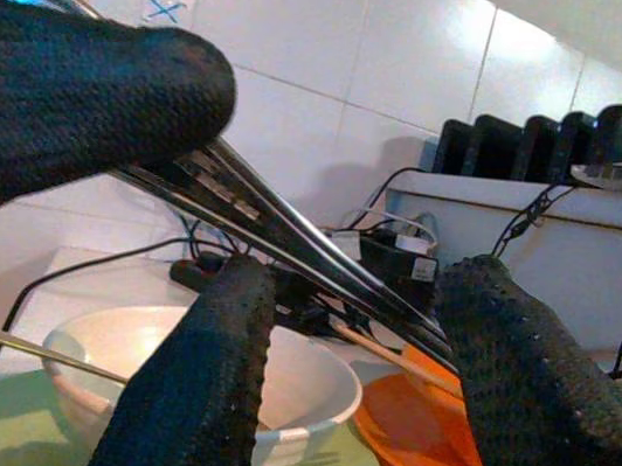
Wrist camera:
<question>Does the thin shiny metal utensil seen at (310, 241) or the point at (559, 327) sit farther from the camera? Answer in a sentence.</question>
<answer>I think the thin shiny metal utensil seen at (310, 241).</answer>
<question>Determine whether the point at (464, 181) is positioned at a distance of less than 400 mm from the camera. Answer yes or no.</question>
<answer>no</answer>
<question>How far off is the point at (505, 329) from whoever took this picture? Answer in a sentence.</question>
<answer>It's about 72 mm away.</answer>
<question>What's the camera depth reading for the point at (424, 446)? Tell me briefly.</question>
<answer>Maybe 332 mm.</answer>
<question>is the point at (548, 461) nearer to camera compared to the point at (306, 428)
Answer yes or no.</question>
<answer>yes</answer>
